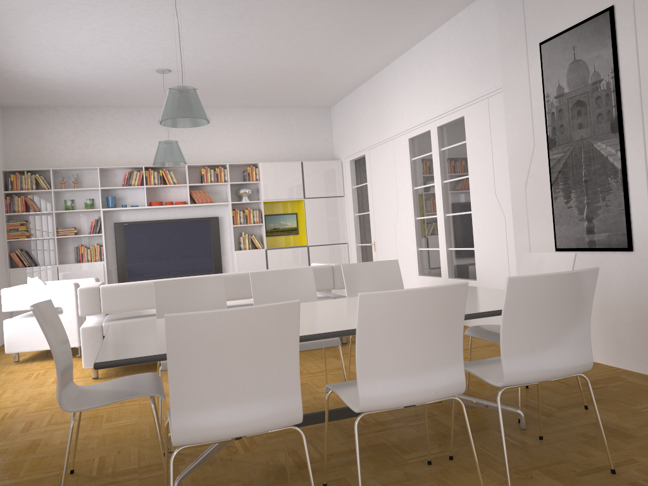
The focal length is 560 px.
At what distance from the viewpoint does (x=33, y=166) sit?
8746 mm

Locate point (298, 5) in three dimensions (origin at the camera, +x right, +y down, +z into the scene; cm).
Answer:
(-26, -229, 568)

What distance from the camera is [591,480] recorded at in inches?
96.3

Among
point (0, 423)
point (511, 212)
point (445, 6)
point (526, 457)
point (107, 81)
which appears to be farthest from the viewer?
point (107, 81)

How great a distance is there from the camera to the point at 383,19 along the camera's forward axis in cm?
623

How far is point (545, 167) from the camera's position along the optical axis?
483 cm

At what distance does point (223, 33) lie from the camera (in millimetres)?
6277

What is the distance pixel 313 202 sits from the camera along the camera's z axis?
384 inches

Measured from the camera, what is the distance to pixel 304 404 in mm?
3888

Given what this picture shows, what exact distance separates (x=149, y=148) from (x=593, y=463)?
8.25 metres

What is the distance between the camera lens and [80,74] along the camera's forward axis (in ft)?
24.1

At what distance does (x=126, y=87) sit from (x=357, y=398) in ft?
23.0

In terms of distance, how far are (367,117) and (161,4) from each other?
4.06 meters

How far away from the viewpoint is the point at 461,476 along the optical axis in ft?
8.46

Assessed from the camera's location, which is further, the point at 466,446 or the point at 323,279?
the point at 323,279

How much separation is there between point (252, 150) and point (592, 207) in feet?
21.5

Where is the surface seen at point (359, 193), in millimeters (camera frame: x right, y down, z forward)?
(613, -662, 9795)

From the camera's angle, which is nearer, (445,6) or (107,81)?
(445,6)

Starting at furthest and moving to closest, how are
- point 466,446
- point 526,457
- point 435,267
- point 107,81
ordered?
point 107,81 → point 435,267 → point 466,446 → point 526,457

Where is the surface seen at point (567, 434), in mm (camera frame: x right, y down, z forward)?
(1297, 1083, 2992)

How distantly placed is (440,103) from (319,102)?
354 cm

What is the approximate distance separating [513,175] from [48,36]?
198 inches

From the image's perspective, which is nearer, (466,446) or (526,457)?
(526,457)
